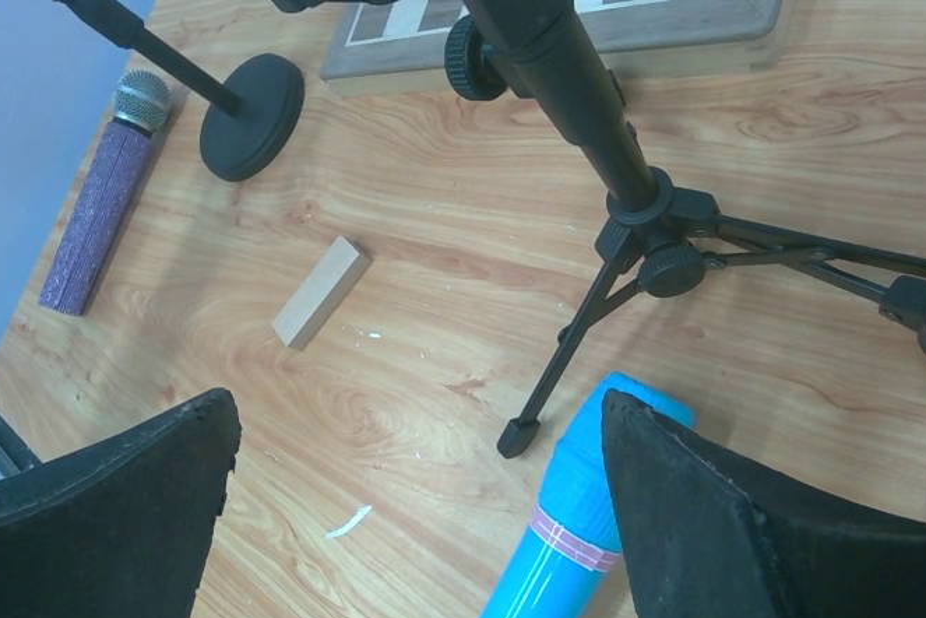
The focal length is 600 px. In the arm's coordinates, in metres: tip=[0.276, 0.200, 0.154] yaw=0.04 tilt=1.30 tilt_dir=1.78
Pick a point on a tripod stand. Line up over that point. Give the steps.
Tripod stand: at (518, 48)
Spot straight below the gripper: (564, 461)
Gap right in the image ≈ 0.045 m (measured in the arm's xy plane; from this camera angle, the point appears left of the landing spot)
Gap up in the image ≈ 0.070 m
Image right, in the arm's axes = (cos(yaw), sin(yaw)) = (cos(0.04), sin(0.04)) = (0.999, 0.040)
Image up, in the arm's axes = (-sin(yaw), cos(yaw)) = (-0.040, 0.999)
Move = gap right × image right + gap up × image up = 0.045 × (0.999, 0.040) + 0.070 × (-0.040, 0.999) = (0.042, 0.072) m
Goal = tip + move = (0.276, 0.200) + (0.042, 0.072) = (0.318, 0.272) m
Length of the move = √(0.042² + 0.072²) = 0.083 m
Already lined up (within 0.02 m)? 0.083 ≥ 0.02, so no
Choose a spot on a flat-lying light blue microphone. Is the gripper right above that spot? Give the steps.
Flat-lying light blue microphone: at (563, 559)
Spot straight below the gripper: (564, 461)
Gap right in the image ≈ -0.005 m
Gap up in the image ≈ -0.035 m
Image right, in the arm's axes = (cos(yaw), sin(yaw)) = (cos(0.04), sin(0.04)) = (0.999, 0.040)
Image up, in the arm's axes = (-sin(yaw), cos(yaw)) = (-0.040, 0.999)
Move = gap right × image right + gap up × image up = -0.005 × (0.999, 0.040) + (-0.035) × (-0.040, 0.999) = (-0.004, -0.035) m
Goal = tip + move = (0.276, 0.200) + (-0.004, -0.035) = (0.272, 0.165) m
Length of the move = √((-0.004)² + (-0.035)²) = 0.035 m
Lined up (within 0.02 m)? 0.035 ≥ 0.02, so no
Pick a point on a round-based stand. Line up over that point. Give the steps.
Round-based stand: at (243, 140)
Spot straight below the gripper: (564, 461)
Gap right in the image ≈ -0.249 m
Gap up in the image ≈ 0.274 m
Image right, in the arm's axes = (cos(yaw), sin(yaw)) = (cos(0.04), sin(0.04)) = (0.999, 0.040)
Image up, in the arm's axes = (-sin(yaw), cos(yaw)) = (-0.040, 0.999)
Move = gap right × image right + gap up × image up = -0.249 × (0.999, 0.040) + 0.274 × (-0.040, 0.999) = (-0.260, 0.264) m
Goal = tip + move = (0.276, 0.200) + (-0.260, 0.264) = (0.016, 0.464) m
Length of the move = √((-0.260)² + 0.264²) = 0.371 m
Already lined up (within 0.02 m)? 0.371 ≥ 0.02, so no
